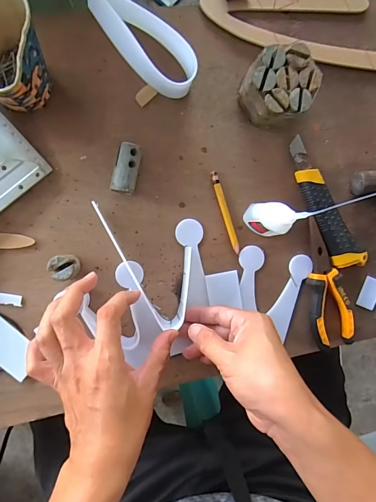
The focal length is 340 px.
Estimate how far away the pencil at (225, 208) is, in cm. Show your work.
Edge pixels: (212, 171), (238, 254)
Physical span across the view ≈ 10.0 cm
Apparent span = √((238 − 212)² + (254 − 171)²) = 87 px
Distance from the camera = focal length × physical span / apparent span = 340 × 10.0 / 87 = 39.1 cm
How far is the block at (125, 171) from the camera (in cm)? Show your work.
Edge pixels: (131, 142), (121, 192)
Physical span across the view ≈ 5.4 cm
Apparent span = √((131 − 121)² + (192 − 142)²) = 51 px
Distance from the camera = focal length × physical span / apparent span = 340 × 5.4 / 51 = 36.0 cm
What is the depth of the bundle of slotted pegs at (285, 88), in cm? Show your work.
Edge pixels: (240, 83), (321, 83)
Physical span across the view ≈ 8.9 cm
Apparent span = 321 − 240 = 81 px
Distance from the camera = focal length × physical span / apparent span = 340 × 8.9 / 81 = 37.4 cm
